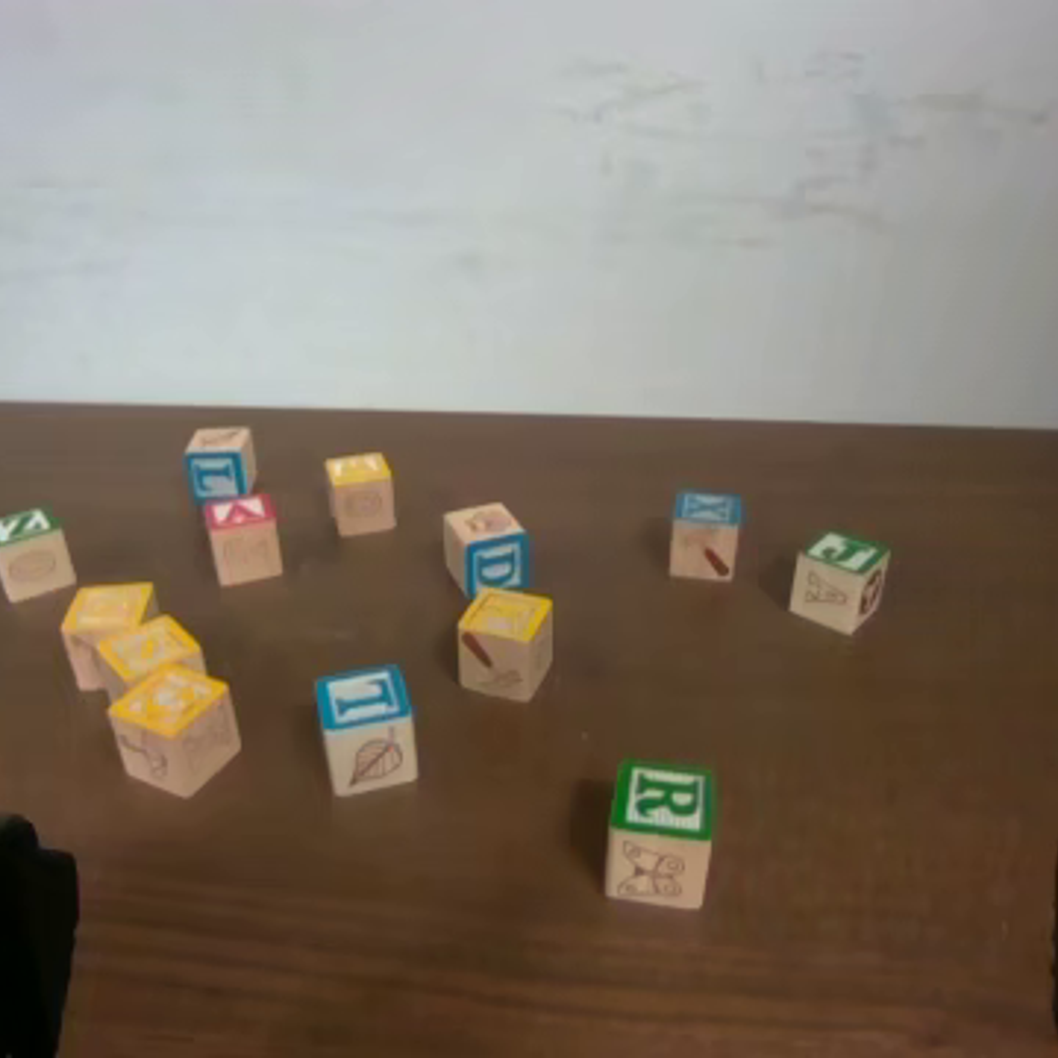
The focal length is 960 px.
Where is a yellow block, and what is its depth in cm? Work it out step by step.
Position in the image: (506, 615)
Edges: (471, 608), (541, 619)
Apparent span = √((541 − 471)² + (619 − 608)²) = 71 px
Actual span ≈ 2.8 cm
Depth = focal length × actual span / apparent span = 960 × 2.8 / 71 = 37.9 cm
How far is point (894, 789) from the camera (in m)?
0.34
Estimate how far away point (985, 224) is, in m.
0.58
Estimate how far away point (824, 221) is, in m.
0.58
